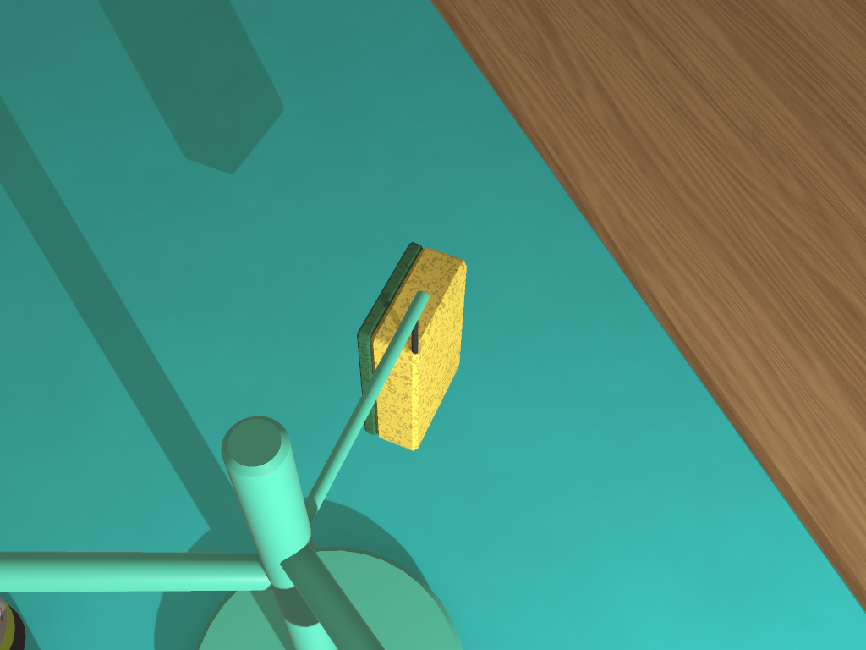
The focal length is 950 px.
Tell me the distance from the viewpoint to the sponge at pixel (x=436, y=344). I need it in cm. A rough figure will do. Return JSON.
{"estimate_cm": 41}
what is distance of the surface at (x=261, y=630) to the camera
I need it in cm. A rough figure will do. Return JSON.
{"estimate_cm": 46}
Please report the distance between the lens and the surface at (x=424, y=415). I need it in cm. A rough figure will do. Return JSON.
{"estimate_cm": 44}
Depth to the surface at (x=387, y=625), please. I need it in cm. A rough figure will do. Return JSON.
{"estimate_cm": 46}
